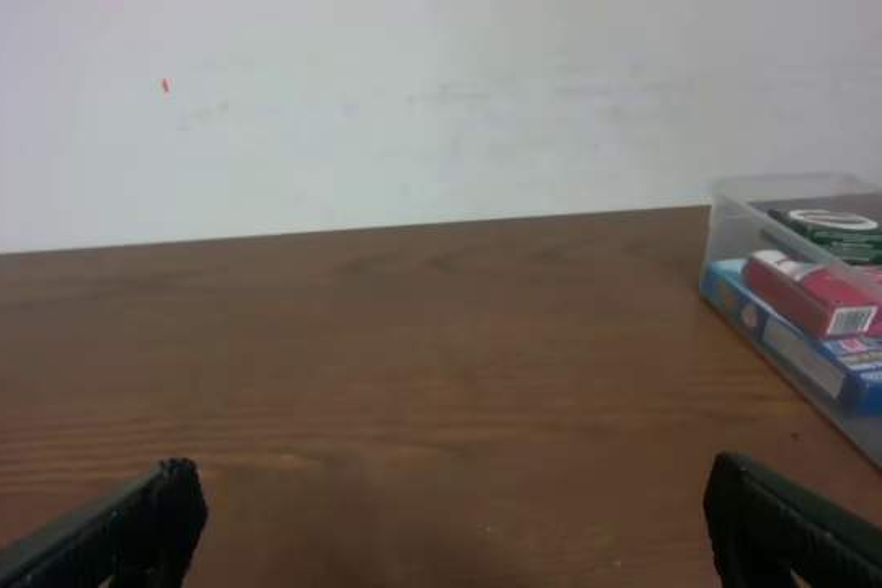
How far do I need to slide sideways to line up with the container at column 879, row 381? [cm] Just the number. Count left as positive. -25
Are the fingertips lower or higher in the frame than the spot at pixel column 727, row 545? higher
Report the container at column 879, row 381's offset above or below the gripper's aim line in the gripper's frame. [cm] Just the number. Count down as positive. 10
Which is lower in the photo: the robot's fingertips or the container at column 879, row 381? the robot's fingertips
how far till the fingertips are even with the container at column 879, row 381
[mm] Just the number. 176
